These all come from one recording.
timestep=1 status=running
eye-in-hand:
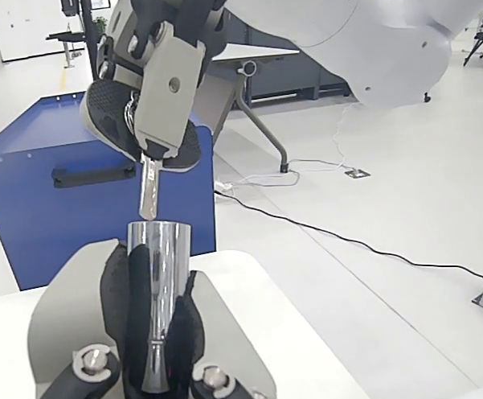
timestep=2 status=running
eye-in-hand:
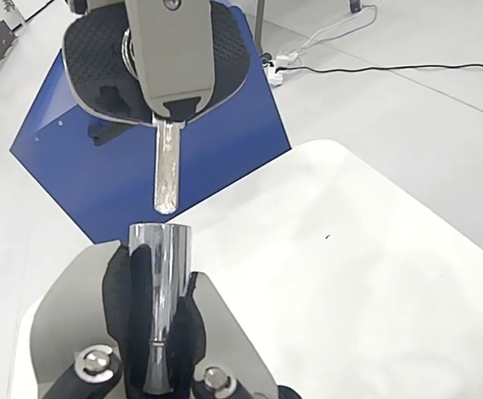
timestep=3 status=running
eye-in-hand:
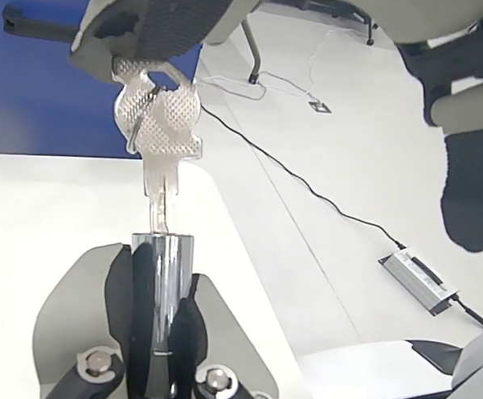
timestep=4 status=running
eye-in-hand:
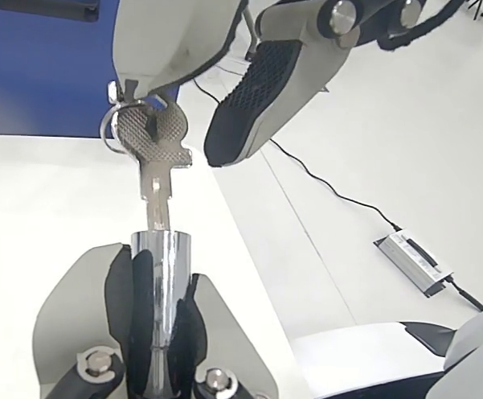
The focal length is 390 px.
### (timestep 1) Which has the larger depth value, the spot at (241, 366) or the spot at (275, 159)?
The spot at (275, 159) is deeper.

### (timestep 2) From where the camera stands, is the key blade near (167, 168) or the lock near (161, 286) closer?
I'd say the lock.

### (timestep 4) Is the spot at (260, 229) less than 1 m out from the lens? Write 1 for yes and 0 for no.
0

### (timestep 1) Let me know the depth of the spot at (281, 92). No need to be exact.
Maybe 4.8 m.

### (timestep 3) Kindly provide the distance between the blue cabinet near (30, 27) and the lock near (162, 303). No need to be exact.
Looks like 0.5 m.

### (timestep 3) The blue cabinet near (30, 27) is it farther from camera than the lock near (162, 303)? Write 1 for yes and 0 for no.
1

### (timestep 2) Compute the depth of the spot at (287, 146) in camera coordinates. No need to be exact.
Depth: 0.7 m.

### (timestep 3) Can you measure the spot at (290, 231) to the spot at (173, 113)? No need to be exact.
It comes to 1.6 m.

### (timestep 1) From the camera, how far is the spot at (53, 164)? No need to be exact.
The camera is 0.6 m from the spot at (53, 164).

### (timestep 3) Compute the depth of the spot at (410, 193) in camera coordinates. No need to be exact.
Looks like 2.2 m.

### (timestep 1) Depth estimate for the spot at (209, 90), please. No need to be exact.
Approximately 2.7 m.

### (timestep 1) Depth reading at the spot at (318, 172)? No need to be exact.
Looks like 2.8 m.

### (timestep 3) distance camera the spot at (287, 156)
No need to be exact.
The camera is 2.1 m from the spot at (287, 156).

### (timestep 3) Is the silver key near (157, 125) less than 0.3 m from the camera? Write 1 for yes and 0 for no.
1

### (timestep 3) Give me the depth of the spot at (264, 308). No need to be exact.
0.5 m.

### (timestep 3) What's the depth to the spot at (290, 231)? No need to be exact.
The depth is 1.7 m.

